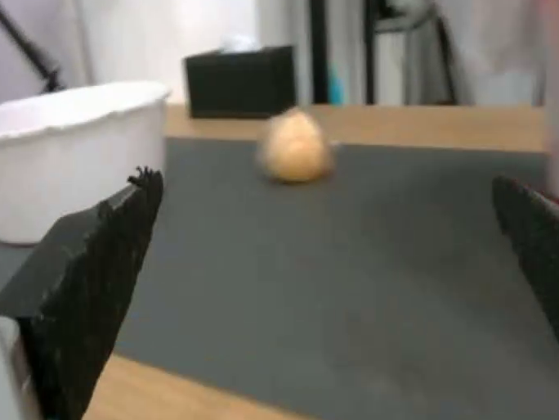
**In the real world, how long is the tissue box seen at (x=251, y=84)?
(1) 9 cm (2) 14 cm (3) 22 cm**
3

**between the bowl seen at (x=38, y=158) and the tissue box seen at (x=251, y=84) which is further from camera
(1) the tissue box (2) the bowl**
1

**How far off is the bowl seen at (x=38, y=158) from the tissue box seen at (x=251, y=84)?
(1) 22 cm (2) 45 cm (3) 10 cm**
2

